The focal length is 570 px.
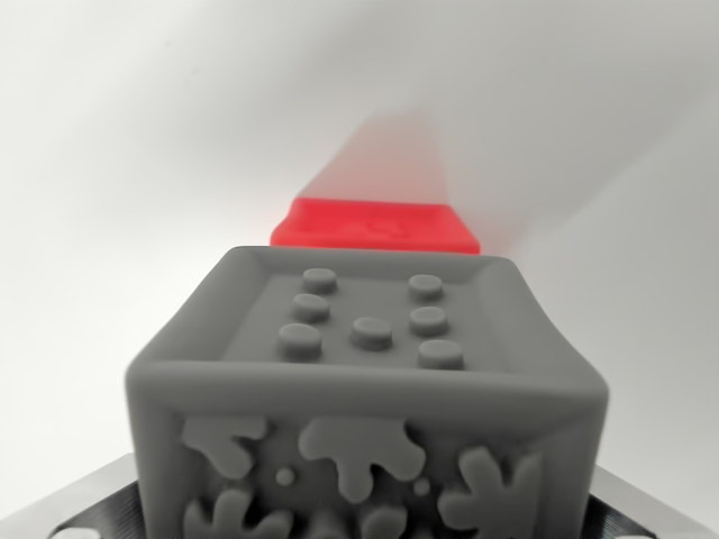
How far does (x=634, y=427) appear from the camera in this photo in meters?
0.22

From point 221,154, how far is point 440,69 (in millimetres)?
76

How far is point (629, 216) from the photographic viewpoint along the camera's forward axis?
19.3cm

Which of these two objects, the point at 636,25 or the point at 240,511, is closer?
the point at 240,511

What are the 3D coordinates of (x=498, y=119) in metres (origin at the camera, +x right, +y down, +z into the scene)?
(0.042, -0.049, 0.184)

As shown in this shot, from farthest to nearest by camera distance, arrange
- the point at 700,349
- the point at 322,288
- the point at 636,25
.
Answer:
the point at 700,349, the point at 636,25, the point at 322,288

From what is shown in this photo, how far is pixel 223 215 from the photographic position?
0.636ft

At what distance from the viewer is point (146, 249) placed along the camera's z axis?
0.20 m

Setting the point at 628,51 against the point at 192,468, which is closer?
the point at 192,468

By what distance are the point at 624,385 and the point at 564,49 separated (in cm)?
12.2

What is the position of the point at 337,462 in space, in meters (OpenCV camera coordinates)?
(-0.004, 0.024, 0.072)

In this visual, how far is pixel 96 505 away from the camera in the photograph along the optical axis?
7.9 cm

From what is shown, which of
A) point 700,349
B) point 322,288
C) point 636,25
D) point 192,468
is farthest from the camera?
point 700,349

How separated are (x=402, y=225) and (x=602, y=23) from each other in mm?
88

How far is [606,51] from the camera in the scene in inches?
6.97

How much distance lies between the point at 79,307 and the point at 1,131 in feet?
0.21

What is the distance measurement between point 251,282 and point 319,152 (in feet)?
0.33

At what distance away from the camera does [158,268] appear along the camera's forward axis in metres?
0.20

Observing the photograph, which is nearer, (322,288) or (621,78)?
(322,288)

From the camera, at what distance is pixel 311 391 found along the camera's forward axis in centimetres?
6.9

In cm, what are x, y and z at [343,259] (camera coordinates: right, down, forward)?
(-0.5, -0.2, 10.3)

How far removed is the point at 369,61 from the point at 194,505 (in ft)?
0.47

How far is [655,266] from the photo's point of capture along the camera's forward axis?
0.20 m
